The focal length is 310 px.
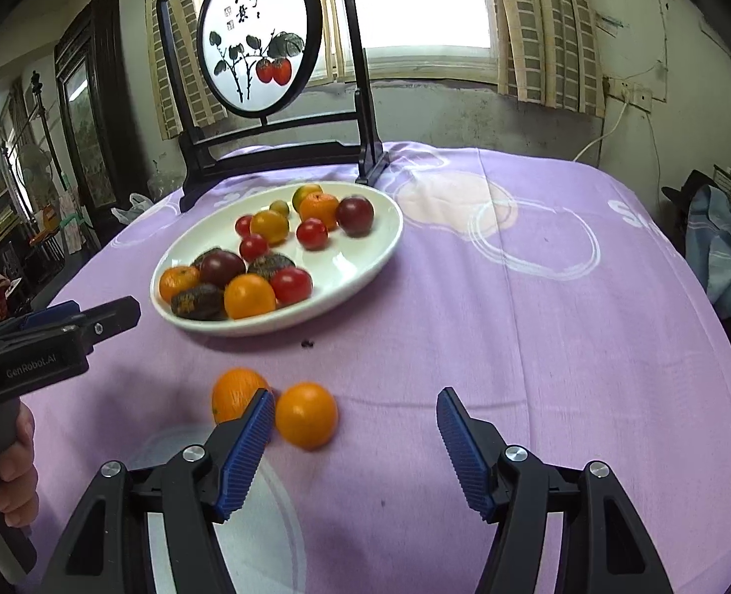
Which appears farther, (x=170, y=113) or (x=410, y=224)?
(x=170, y=113)

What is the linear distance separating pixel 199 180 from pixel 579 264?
613 mm

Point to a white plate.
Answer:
(370, 255)

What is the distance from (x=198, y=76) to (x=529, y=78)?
1105 millimetres

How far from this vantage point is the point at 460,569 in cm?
9.7

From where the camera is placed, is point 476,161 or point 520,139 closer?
point 476,161

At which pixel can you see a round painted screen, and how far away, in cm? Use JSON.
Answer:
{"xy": [256, 61], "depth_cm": 33.9}

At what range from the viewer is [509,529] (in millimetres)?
46

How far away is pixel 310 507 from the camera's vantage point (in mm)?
130

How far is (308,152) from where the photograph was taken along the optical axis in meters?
0.441

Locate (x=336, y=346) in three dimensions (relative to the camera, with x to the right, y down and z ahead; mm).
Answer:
(-20, 35, 211)

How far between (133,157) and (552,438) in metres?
1.808

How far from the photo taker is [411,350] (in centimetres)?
20.2

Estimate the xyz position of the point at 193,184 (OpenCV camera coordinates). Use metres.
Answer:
(-0.322, -0.218, 0.489)

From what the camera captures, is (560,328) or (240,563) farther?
(560,328)

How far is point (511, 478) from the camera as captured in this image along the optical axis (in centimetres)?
6.6

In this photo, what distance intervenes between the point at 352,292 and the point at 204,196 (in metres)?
0.459

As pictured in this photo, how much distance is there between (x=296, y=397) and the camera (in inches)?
5.94

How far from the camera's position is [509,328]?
20.3cm
